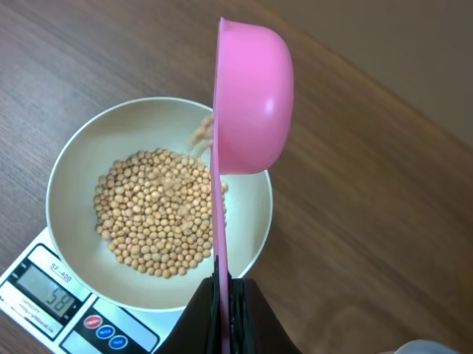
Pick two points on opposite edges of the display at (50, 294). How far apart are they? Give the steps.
Physical size ~ 4.9 cm
Edge pixels: (24, 273), (67, 308)
Size in the image = sqrt((67 - 24)**2 + (308 - 273)**2) = 55 px
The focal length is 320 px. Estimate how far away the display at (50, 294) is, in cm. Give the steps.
Distance = focal length * physical size / size in the image = 320 * 4.9 / 55 = 28.5 cm
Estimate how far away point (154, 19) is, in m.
0.420
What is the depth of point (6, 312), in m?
0.271
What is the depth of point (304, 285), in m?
0.338
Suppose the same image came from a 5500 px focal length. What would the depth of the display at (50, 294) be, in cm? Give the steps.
Distance = focal length * physical size / size in the image = 5500 * 4.9 / 55 = 490.0 cm
